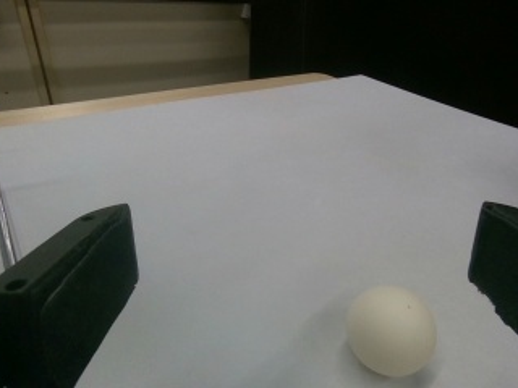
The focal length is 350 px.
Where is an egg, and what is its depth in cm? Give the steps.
Location: (389, 319)
Endpoints: (347, 331), (436, 331)
Apparent size = 436 − 347 = 89 px
Physical size ≈ 3.8 cm
Distance from the camera = focal length × physical size / apparent size = 350 × 3.8 / 89 = 14.9 cm
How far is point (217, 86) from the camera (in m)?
0.56
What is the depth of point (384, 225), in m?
0.27
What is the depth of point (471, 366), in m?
0.18
